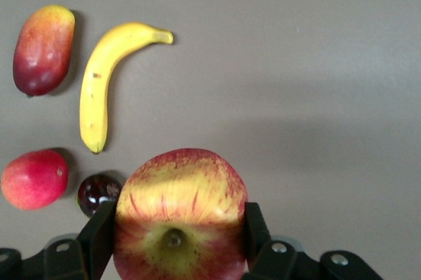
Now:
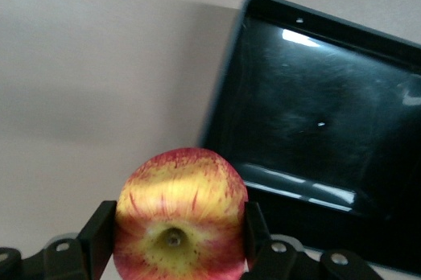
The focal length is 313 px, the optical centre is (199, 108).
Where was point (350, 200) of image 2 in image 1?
out of view
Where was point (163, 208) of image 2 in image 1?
moved
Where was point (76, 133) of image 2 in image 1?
hidden
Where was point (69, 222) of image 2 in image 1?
out of view
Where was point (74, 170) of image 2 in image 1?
hidden
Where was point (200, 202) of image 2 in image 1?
moved
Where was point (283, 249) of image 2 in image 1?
on the gripper
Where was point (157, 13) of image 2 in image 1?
[327, 130]
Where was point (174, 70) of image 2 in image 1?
[346, 175]
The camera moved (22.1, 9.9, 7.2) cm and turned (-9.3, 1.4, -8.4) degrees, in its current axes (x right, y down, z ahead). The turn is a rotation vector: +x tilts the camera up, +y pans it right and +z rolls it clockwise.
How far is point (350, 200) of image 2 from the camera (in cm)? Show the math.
Match in image 1: out of view, so can't triangulate
Depth ~ 43.6 cm
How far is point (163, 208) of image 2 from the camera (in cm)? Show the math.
Match in image 1: it moved, so can't triangulate
Depth ~ 13.2 cm
